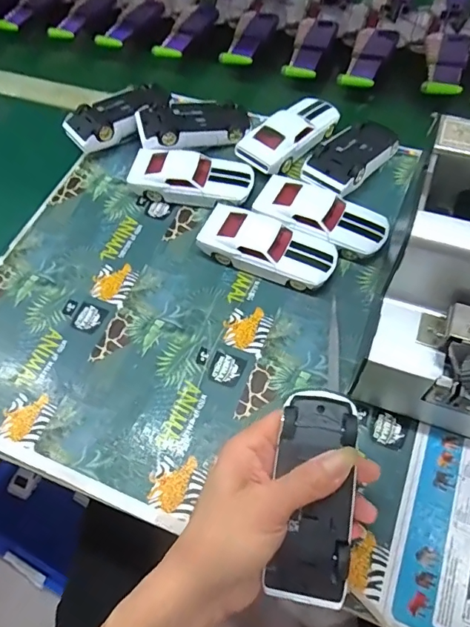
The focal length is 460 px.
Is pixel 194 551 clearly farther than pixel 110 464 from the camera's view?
No

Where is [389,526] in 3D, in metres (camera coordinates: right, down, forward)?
(0.112, 0.155, 0.334)

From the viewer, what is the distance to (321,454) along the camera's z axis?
0.29 m

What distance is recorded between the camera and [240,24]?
61.4 cm

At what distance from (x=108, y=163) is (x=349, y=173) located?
276 millimetres

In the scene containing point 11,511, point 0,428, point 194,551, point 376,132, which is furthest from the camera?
point 11,511

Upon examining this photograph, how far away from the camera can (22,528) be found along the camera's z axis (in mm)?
1057

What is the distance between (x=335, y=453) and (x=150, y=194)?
336 millimetres

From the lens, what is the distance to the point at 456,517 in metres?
0.33

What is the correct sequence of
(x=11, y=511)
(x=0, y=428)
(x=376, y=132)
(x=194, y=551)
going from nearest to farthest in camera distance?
(x=194, y=551), (x=0, y=428), (x=376, y=132), (x=11, y=511)

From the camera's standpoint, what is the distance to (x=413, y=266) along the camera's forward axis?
323 millimetres

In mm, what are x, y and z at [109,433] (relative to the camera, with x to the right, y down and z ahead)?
(-104, 99, 379)

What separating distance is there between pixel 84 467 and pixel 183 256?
0.706ft

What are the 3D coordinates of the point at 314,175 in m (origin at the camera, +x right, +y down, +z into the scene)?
(0.079, -0.138, 0.457)

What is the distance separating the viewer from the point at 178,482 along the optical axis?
14.03 inches

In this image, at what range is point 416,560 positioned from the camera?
0.32 meters

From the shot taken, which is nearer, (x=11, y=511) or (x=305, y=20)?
(x=305, y=20)

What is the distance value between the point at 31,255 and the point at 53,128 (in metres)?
0.25

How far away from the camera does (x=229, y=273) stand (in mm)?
450

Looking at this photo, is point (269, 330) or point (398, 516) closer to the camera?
point (398, 516)

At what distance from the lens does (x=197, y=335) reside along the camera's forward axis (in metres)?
0.42

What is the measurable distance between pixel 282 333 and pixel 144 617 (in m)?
0.24

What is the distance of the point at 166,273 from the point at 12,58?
1.545ft
